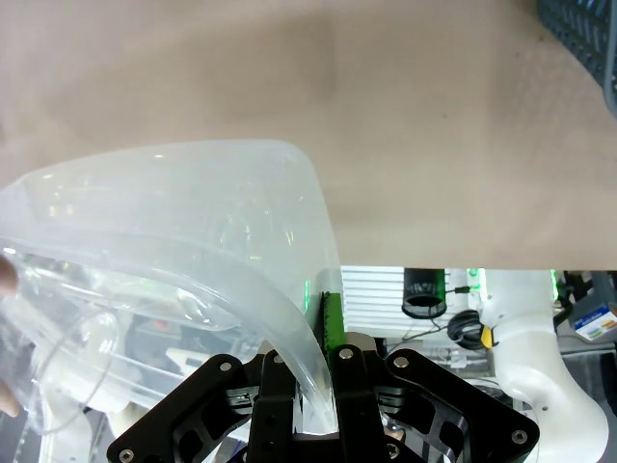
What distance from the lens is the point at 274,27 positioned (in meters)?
0.243

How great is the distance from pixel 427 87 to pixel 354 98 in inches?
2.47

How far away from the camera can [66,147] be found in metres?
0.380

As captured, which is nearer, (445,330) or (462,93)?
(462,93)

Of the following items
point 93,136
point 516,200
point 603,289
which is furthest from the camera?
point 603,289

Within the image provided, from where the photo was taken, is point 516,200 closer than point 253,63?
No

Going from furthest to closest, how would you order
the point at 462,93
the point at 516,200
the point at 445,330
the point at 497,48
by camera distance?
the point at 445,330 → the point at 516,200 → the point at 462,93 → the point at 497,48

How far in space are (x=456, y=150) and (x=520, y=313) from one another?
31.4 cm

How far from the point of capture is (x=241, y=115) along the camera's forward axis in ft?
1.025

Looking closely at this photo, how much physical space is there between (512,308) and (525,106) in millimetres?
342

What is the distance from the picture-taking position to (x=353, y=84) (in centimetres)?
27.0

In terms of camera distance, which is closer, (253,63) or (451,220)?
(253,63)

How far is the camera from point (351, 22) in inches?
9.05

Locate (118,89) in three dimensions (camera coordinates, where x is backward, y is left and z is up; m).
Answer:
(-0.305, 0.198, 0.155)

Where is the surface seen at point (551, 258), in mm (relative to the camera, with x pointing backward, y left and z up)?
(-367, -306, -24)

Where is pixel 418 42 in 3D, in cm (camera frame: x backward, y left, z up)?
(-23.1, -8.4, 14.9)

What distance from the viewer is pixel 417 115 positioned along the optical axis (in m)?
0.279

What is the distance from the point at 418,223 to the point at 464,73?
0.175 meters

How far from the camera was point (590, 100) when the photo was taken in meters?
0.218

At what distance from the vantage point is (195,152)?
351mm

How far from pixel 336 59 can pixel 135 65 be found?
193 mm

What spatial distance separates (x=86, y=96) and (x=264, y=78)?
0.706 ft

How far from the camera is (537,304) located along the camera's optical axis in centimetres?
45.4
